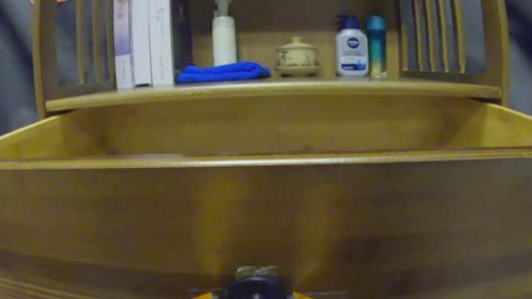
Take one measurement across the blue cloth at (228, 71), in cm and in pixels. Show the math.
Physical span ≈ 14.3 cm
Edges: (177, 75), (268, 69)
Span in pixels = √((268 - 177)² + (75 - 69)²) = 91 px
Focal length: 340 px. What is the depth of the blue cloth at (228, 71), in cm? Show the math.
Depth = focal length · physical span / span in pixels = 340 · 14.3 / 91 = 53.4 cm
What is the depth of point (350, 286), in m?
0.140
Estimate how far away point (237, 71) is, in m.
0.502
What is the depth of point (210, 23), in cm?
60.5
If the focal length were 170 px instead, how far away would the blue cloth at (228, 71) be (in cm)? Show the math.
Depth = focal length · physical span / span in pixels = 170 · 14.3 / 91 = 26.7 cm
